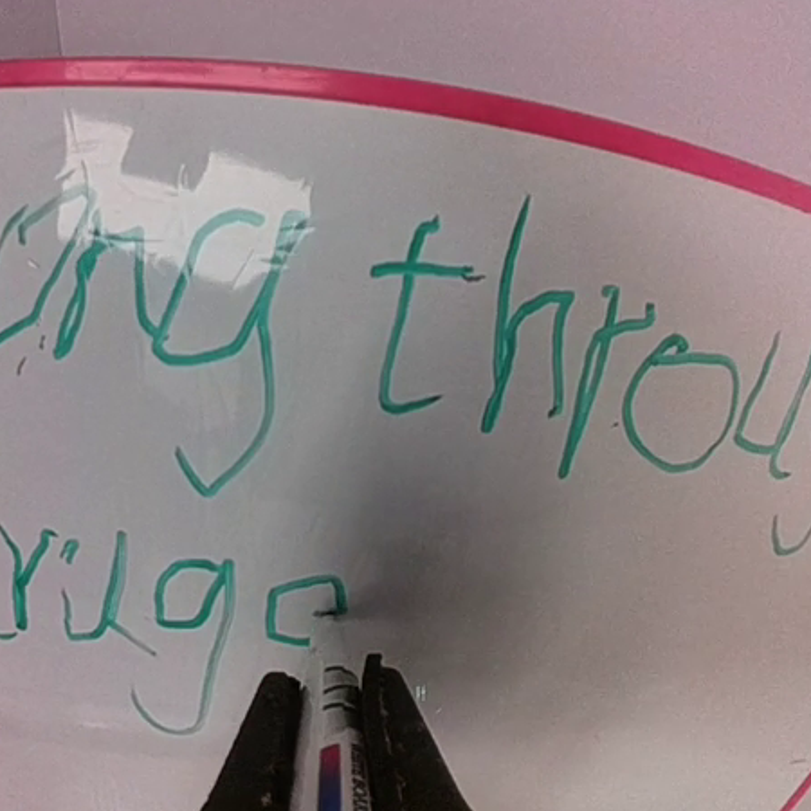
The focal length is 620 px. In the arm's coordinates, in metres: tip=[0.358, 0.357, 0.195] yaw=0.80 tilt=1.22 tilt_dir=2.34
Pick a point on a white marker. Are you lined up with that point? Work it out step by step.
White marker: pixel (337, 698)
Where the gripper would land if lowered vertically: (341, 695)
Error right in the image: about -0.001 m
Error up in the image: about -0.004 m
Image right, in the arm's axes = (cos(yaw), sin(yaw)) = (cos(0.80), sin(0.80)) = (0.697, 0.717)
Image up, in the arm's axes = (-sin(yaw), cos(yaw)) = (-0.717, 0.697)
Move = error right * image right + error up * image up = -0.001 * (0.697, 0.717) + (-0.004) * (-0.717, 0.697) = (0.002, -0.004) m
New position = tip + move = (0.358, 0.357) + (0.002, -0.004) = (0.360, 0.353) m
Length of the move = sqrt(0.002^2 + (-0.004)^2) = 0.004 m
Lined up (within 0.02 m)? 0.004 < 0.02, so yes
